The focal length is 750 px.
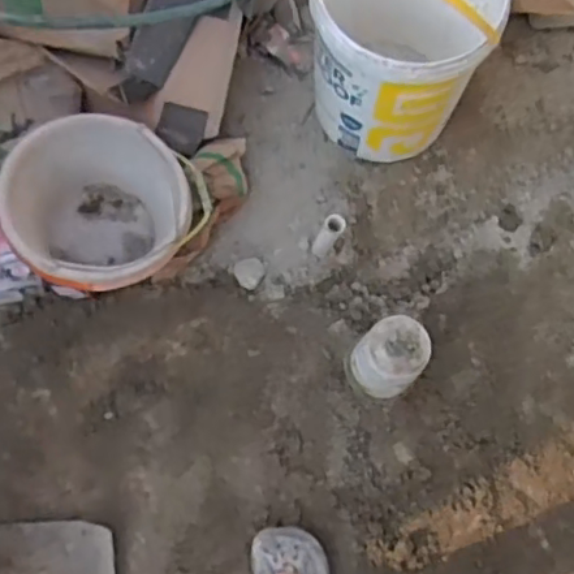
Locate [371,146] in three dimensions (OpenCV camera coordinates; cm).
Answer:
(15.4, -25.6, 135.8)

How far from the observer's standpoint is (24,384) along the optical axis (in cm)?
129.4

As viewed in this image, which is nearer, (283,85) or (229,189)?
(229,189)

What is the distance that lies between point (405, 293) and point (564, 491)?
0.423 meters

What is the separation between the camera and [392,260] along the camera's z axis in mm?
1357

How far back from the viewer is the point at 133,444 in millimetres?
1274

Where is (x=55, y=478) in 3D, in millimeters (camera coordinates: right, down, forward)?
(-380, 314, 1259)

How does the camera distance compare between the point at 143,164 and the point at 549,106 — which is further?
the point at 549,106

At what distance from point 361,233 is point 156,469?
0.543 m

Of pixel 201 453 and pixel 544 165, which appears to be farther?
pixel 544 165

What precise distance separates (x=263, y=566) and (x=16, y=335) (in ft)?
1.864

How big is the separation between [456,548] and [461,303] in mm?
410

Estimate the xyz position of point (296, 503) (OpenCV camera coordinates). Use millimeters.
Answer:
(16, 355, 1251)

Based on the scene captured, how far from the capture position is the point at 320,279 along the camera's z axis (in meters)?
1.325

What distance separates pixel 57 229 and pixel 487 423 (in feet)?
2.634

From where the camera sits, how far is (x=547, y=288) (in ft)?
4.426

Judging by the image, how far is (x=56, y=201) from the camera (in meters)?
1.287

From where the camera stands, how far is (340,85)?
122.0cm

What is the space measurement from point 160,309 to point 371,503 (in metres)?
0.487

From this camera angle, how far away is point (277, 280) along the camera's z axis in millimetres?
1326

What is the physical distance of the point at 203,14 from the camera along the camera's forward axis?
1.250 meters
